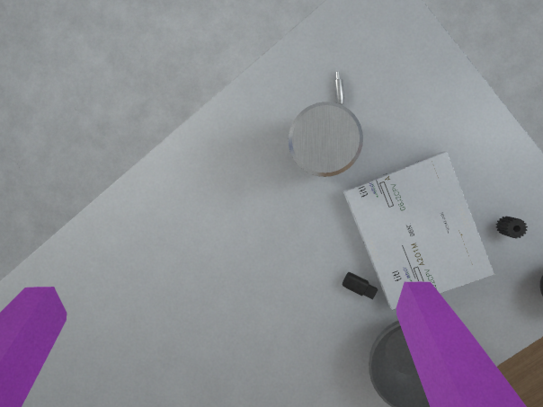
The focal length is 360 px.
distance from point x=118, y=254 to the gear at x=511, y=226 = 20 inches.
distance from the can at x=325, y=139 to point x=53, y=110 = 45 inches.
distance from the box at x=419, y=227 to the plug at x=359, y=286 = 4 inches.
